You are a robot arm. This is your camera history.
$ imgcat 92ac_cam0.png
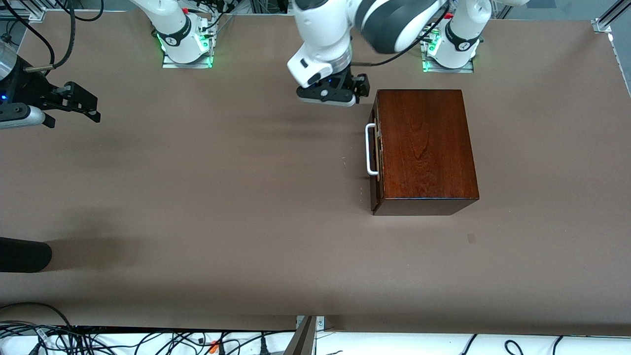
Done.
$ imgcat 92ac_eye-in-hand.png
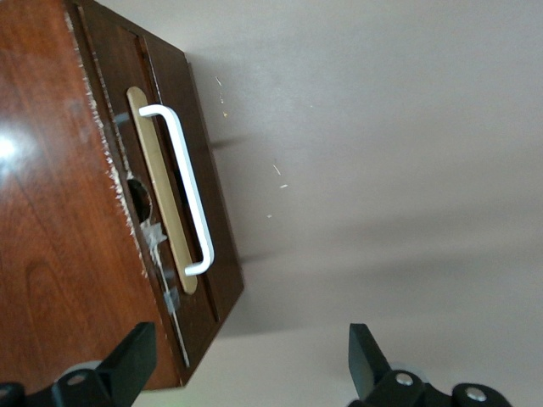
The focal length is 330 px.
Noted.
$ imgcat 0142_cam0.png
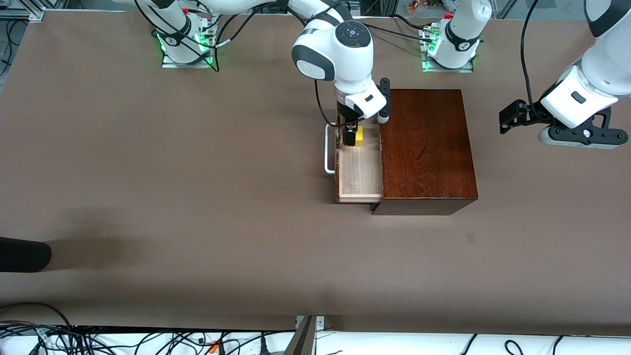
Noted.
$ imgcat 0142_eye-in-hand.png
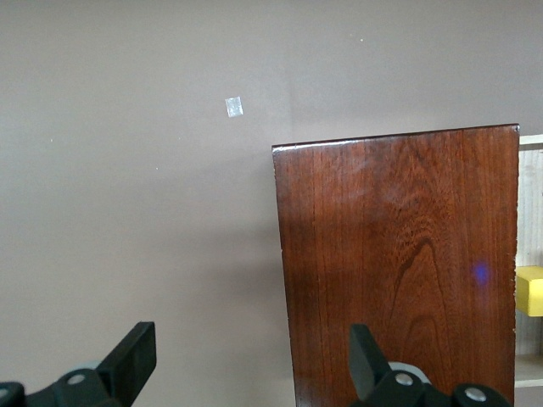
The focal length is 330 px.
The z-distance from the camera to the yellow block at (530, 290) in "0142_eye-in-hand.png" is 41.0 cm.
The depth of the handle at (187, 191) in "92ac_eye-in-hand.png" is 30.6 cm.
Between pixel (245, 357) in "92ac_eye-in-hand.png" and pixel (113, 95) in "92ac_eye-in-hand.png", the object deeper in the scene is pixel (245, 357) in "92ac_eye-in-hand.png".
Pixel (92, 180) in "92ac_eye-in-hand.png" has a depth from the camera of 26.3 cm.
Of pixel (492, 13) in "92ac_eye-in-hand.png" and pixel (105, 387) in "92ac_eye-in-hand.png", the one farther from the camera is pixel (492, 13) in "92ac_eye-in-hand.png".
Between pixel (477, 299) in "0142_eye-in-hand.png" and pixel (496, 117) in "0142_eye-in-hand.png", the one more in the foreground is pixel (477, 299) in "0142_eye-in-hand.png".
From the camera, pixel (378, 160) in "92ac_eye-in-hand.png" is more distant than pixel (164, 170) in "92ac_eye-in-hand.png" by 10.9 cm.
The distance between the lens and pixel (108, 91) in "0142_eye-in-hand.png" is 53.7 cm.
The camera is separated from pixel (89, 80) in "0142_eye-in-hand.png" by 53.4 cm.
